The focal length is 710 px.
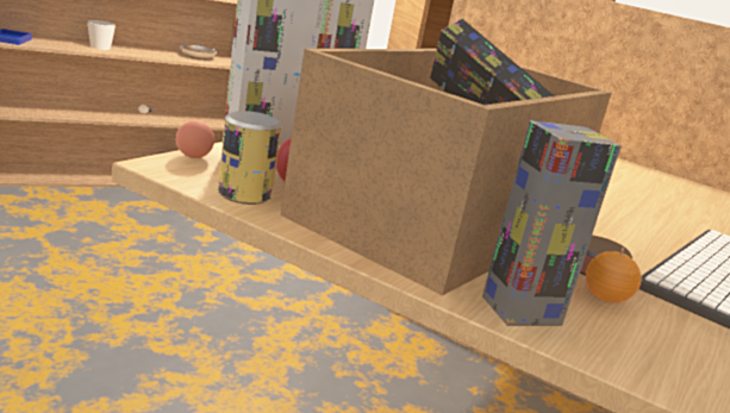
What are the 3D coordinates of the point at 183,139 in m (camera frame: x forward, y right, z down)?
(1.065, -0.267, -0.098)

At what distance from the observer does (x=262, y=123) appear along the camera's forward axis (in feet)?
3.083

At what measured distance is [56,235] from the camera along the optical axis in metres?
2.162

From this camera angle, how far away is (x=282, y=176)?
3.382 feet

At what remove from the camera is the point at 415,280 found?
83.0 centimetres

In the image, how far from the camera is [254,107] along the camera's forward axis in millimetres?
1060

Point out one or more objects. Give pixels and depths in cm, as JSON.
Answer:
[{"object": "box", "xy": [548, 223], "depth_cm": 72.9}, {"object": "ball", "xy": [195, 139], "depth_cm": 106.4}, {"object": "can", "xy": [249, 157], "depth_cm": 93.5}]

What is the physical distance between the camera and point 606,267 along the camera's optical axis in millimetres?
849

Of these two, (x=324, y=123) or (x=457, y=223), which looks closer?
(x=457, y=223)

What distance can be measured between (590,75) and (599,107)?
673 mm

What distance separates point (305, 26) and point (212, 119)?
5.825 feet

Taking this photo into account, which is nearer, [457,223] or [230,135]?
[457,223]

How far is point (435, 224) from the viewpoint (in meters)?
0.799

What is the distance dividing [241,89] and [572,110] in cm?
46.5

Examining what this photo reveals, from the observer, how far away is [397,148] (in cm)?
81.3

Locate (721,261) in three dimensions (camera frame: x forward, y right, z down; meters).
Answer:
(1.044, 0.535, 0.082)

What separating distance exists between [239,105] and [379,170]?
31.0 cm
